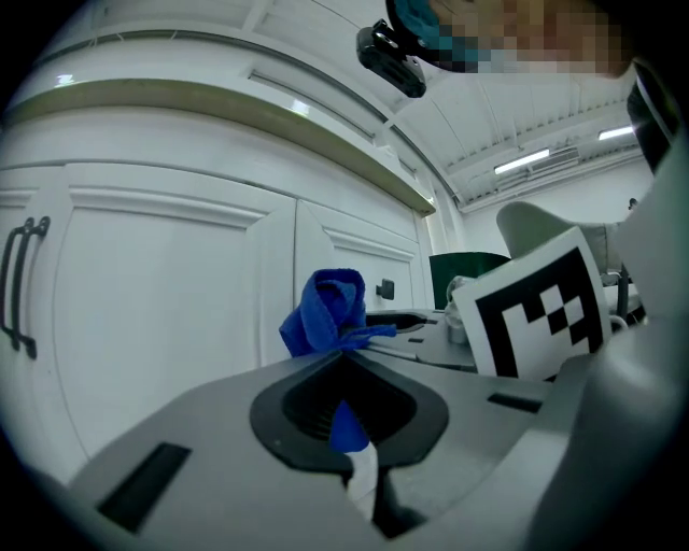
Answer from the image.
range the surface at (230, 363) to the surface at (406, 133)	3039 mm.
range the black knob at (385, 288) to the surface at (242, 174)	235 mm.
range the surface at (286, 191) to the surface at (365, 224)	126 mm.
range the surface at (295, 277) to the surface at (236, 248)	65 mm.
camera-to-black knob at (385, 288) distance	236 mm.
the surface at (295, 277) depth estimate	165 mm.
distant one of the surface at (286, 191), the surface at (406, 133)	The surface at (406, 133).
